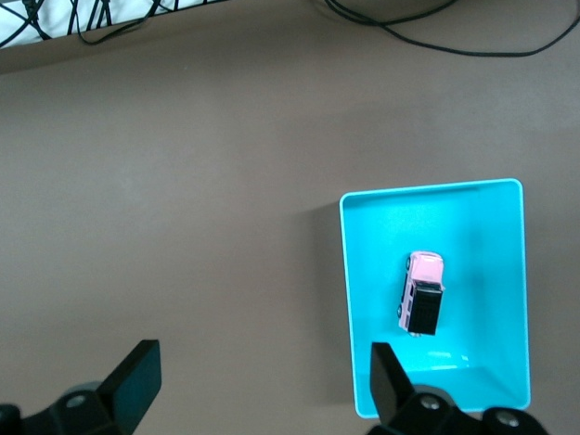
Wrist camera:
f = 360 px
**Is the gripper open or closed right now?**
Open

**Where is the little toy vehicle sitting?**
The toy vehicle is inside the blue bin.

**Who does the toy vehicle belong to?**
The photo can't tell me who owns the toy vehicle.

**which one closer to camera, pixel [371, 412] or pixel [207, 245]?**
Should be pixel [371, 412].

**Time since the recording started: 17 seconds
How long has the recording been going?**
The recording has been going for 17 seconds.

